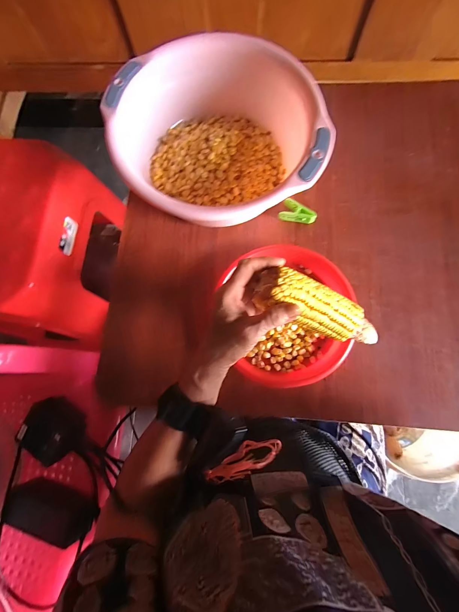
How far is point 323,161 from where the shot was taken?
354mm

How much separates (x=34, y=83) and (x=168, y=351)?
94.6 centimetres

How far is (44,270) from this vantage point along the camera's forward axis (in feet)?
1.42

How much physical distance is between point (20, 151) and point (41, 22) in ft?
1.51

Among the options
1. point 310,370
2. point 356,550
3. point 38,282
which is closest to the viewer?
point 356,550

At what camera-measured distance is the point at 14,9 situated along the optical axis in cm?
61.2

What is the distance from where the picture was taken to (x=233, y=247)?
17.17 inches

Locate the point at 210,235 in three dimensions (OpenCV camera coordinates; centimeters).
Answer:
(-3.2, -11.7, 43.9)

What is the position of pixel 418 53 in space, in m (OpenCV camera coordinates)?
(0.469, -0.626, 0.653)

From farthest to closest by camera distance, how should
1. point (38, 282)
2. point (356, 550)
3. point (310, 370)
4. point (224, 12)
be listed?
point (224, 12)
point (38, 282)
point (310, 370)
point (356, 550)

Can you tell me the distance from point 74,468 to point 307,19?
105.3cm

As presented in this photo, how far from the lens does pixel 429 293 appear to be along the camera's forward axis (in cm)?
41.2

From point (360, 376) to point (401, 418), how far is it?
0.07 meters

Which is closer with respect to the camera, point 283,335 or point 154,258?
point 283,335

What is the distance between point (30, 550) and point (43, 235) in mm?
527

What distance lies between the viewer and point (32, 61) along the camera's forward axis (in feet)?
2.34

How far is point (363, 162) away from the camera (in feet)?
1.53

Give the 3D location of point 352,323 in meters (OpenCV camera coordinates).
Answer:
(0.134, 0.019, 0.287)

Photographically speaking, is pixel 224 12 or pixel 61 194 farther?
pixel 224 12

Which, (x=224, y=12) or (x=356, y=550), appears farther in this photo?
(x=224, y=12)

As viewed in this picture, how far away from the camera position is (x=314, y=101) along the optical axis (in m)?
0.37

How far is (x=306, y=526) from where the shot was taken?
0.814 ft

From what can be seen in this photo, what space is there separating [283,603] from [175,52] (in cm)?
63.9
